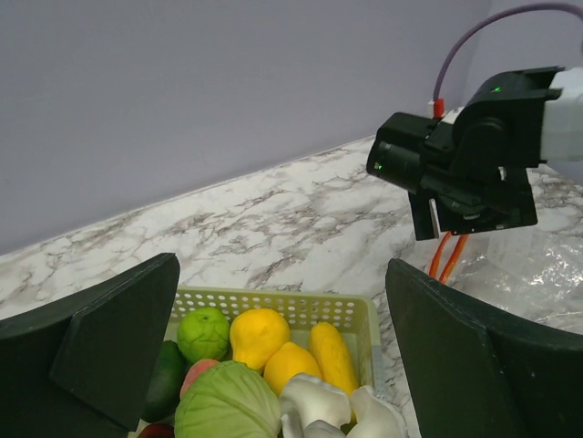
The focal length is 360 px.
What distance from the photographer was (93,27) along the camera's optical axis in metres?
0.470

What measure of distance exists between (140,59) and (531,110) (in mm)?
504

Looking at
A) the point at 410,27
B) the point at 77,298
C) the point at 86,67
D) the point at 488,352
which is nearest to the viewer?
the point at 488,352

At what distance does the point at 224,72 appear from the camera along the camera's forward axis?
1.939 feet

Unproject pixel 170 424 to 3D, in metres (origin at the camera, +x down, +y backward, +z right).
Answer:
(0.228, -0.400, -0.139)

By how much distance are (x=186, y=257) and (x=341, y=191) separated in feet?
1.038

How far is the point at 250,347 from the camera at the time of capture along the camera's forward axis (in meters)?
0.418

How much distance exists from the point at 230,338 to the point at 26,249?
0.435m

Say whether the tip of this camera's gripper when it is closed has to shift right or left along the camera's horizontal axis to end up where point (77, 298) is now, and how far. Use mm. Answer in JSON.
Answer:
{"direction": "left", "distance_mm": 53}

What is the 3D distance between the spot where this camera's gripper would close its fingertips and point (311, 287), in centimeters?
40.5

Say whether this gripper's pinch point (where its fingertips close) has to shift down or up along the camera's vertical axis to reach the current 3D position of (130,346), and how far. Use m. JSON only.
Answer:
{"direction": "down", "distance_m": 0.019}

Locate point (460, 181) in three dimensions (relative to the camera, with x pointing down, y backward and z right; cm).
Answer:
(-3.9, -32.9, 15.4)

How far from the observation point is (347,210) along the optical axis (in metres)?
0.663

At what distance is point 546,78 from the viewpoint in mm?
271

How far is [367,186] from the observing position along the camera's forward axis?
2.325 ft

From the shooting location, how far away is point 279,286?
54.8 cm

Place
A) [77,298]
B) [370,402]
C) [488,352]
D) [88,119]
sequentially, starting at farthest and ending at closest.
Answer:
[88,119], [370,402], [77,298], [488,352]

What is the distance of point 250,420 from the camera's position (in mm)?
311

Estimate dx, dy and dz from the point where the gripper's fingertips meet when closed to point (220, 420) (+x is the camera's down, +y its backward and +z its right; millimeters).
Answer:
(151, -156, -57)

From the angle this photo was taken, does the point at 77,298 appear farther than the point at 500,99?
No

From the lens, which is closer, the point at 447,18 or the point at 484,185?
the point at 484,185

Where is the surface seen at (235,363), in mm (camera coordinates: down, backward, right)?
(139, -352, -58)

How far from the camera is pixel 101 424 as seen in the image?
93 mm

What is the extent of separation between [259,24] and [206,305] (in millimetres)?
440

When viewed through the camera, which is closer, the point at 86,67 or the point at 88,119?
the point at 86,67

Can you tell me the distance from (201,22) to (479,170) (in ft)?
1.479

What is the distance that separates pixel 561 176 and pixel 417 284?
79.7 cm
